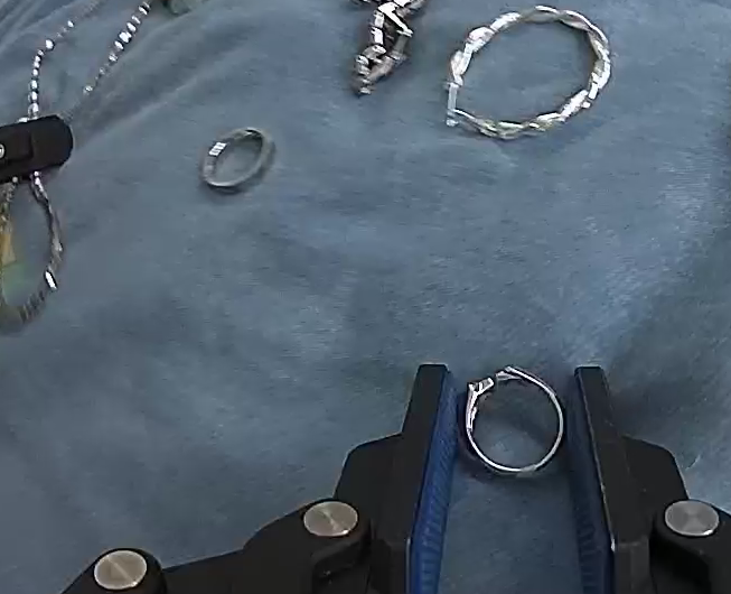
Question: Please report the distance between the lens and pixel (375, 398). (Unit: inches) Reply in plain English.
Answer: The z-distance from the camera to pixel (375, 398) is 5 in.

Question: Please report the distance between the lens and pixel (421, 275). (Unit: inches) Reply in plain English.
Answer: The z-distance from the camera to pixel (421, 275) is 6 in.

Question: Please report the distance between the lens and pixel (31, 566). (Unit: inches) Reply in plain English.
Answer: The z-distance from the camera to pixel (31, 566) is 6 in.

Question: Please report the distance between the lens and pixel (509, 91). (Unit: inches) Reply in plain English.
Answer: The z-distance from the camera to pixel (509, 91) is 6 in.

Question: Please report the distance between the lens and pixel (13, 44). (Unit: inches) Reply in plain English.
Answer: The z-distance from the camera to pixel (13, 44) is 12 in.

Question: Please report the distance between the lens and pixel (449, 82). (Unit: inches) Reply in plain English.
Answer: The z-distance from the camera to pixel (449, 82) is 6 in.

